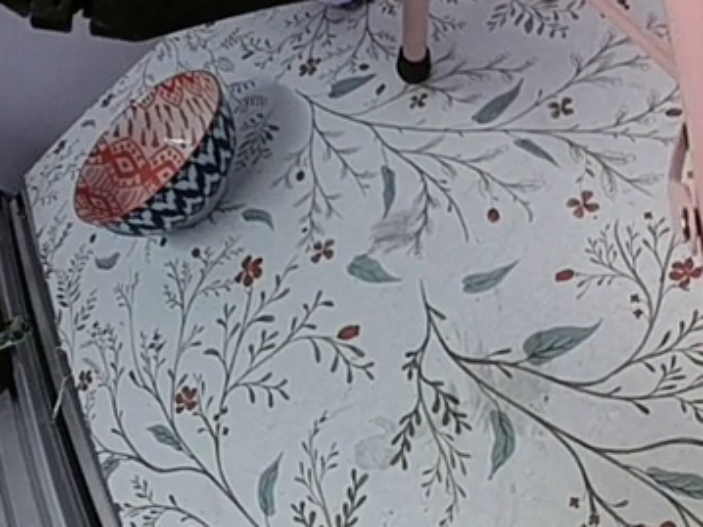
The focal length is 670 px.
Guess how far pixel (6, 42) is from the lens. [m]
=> ~0.589 m.
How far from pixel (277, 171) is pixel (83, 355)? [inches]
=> ~6.6 in.
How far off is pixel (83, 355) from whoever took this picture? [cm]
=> ~39.6 cm.
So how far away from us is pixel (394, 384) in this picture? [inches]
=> ~10.9 in.
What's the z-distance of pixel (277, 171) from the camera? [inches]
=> ~15.6 in.
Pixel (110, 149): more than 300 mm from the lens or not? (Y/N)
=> Y.
